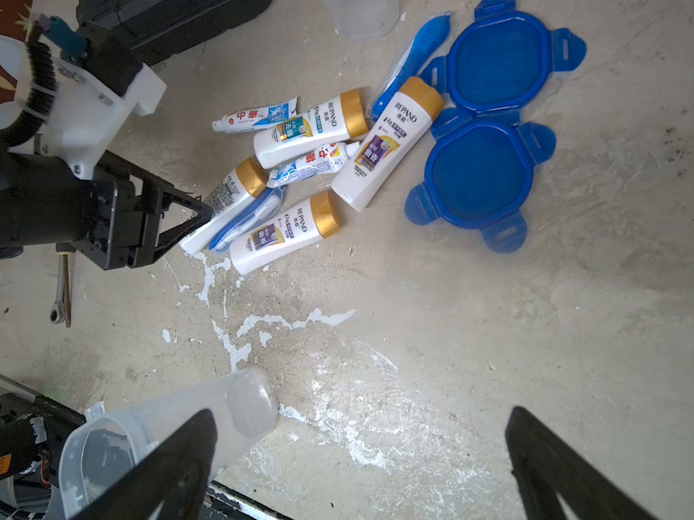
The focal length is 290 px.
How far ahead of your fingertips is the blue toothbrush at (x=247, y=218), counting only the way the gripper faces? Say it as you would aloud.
Twenty-three centimetres.
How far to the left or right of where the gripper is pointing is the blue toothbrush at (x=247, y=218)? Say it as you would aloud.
Left: twelve centimetres.
